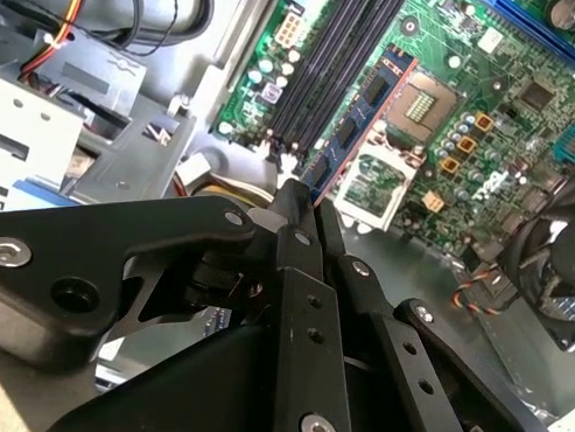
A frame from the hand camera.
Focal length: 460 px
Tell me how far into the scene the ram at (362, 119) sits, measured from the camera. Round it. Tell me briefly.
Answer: Roughly 14 cm from the viewpoint.
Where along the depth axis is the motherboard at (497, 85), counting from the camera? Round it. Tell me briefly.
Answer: Roughly 32 cm from the viewpoint.
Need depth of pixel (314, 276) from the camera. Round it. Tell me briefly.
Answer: It's about 11 cm away.
